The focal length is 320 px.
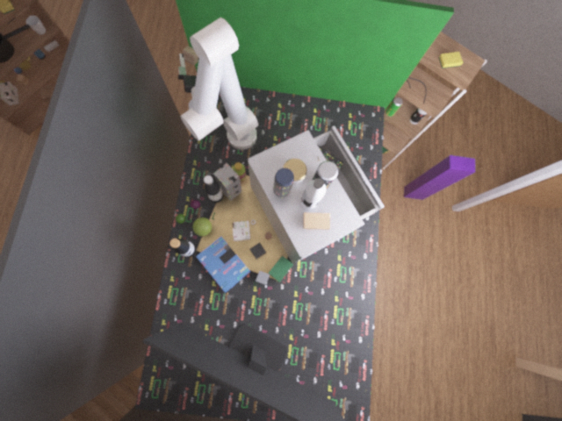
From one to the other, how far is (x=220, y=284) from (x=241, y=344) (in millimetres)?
248

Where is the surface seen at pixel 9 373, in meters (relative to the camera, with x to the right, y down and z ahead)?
(-0.703, 0.421, 0.828)

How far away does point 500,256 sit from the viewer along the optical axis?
2.38 meters

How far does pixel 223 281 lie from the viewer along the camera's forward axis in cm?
130.4

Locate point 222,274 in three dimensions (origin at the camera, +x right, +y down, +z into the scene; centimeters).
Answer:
(-23.9, 26.4, 131.0)

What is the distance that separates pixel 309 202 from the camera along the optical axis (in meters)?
1.04

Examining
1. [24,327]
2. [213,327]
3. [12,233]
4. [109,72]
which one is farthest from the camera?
[213,327]

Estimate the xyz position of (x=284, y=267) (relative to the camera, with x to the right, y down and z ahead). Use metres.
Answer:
(0.013, 0.238, 1.326)

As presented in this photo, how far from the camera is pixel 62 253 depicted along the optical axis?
0.98 m

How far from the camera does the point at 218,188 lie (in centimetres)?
127.0

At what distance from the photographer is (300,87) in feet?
4.90

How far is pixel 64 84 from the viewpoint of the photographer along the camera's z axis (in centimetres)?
89.3

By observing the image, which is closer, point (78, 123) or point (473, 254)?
point (78, 123)

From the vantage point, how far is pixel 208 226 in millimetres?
1319

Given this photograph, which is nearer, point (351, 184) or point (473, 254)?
point (351, 184)

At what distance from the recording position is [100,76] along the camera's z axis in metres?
1.06

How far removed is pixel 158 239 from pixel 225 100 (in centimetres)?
99.9

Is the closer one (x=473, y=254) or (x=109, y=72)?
(x=109, y=72)

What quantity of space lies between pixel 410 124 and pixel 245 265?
1.40 metres

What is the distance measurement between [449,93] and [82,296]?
6.557 feet

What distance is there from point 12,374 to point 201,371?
1.679 ft

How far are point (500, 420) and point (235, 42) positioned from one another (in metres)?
2.73

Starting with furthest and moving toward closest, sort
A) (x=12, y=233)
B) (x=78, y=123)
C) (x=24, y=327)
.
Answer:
(x=78, y=123) → (x=24, y=327) → (x=12, y=233)
